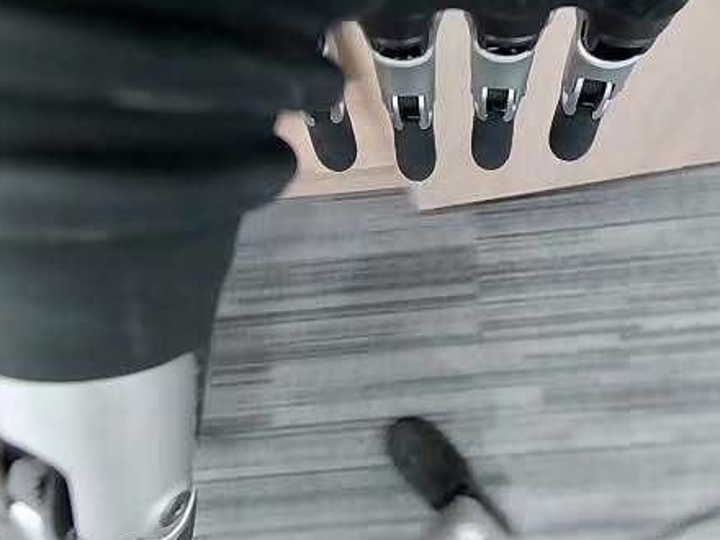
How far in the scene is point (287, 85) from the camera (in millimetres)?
58

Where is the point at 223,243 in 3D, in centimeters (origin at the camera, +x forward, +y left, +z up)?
(8.1, 2.1, 0.4)

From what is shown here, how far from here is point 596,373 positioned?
1.893ft

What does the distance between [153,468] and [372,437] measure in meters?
0.532

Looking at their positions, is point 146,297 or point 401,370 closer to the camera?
point 146,297

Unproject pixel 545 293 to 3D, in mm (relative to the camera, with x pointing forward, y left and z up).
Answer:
(601, -222, -29)

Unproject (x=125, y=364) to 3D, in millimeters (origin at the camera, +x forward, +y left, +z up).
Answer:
(85, 37, -15)

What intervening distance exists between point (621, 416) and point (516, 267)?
207mm

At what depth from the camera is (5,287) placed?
6.7 centimetres

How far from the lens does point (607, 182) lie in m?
0.609

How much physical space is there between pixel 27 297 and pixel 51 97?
1.21 inches

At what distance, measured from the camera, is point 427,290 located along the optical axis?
625mm

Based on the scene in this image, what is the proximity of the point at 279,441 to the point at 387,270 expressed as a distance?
0.245 metres

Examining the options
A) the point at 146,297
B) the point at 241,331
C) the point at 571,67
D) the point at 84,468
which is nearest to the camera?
the point at 146,297

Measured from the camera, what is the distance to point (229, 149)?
0.203 feet

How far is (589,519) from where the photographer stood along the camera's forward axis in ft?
1.820

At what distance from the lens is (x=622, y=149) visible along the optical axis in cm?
53.6

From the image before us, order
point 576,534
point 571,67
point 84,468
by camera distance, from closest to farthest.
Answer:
point 84,468
point 571,67
point 576,534

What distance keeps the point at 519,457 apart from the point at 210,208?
59.4 cm

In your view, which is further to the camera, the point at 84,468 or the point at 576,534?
the point at 576,534

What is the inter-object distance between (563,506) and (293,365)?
0.353m

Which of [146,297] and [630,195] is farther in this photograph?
[630,195]

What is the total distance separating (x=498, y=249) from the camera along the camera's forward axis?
0.618 metres
